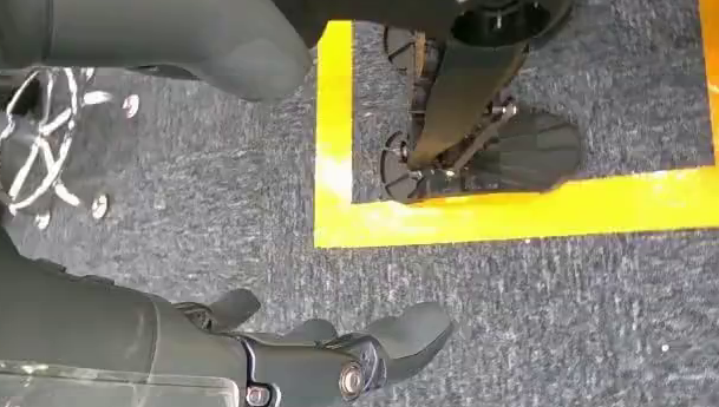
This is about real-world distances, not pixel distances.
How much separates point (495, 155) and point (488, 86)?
271 millimetres

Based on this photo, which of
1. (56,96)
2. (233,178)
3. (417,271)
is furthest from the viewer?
(56,96)

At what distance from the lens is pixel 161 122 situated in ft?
3.18

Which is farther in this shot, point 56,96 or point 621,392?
point 56,96

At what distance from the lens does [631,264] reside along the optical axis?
1.871 feet

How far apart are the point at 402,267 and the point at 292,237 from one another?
0.19 meters

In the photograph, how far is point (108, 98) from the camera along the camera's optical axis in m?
1.05

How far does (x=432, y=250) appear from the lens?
2.211ft

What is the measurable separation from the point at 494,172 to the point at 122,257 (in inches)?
28.06

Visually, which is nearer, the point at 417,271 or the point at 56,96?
the point at 417,271

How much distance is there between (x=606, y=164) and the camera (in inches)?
23.52

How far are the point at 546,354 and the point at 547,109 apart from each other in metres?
0.29

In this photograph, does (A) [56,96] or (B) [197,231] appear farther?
(A) [56,96]

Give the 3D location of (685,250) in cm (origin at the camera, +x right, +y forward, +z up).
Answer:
(33.1, 55.0, -4.8)

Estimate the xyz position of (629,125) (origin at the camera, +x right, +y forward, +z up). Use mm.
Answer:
(299, 593, 87)

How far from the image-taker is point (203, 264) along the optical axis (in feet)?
2.80

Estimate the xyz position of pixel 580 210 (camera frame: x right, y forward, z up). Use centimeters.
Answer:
(24.8, 60.2, -0.8)

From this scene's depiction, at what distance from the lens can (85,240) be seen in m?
1.02

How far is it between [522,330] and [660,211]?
0.19 meters

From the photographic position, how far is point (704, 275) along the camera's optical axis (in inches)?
21.28

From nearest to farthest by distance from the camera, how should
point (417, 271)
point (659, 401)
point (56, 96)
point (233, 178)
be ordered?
1. point (659, 401)
2. point (417, 271)
3. point (233, 178)
4. point (56, 96)

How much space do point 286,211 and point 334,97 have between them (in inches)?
7.59

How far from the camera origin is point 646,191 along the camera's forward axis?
575mm
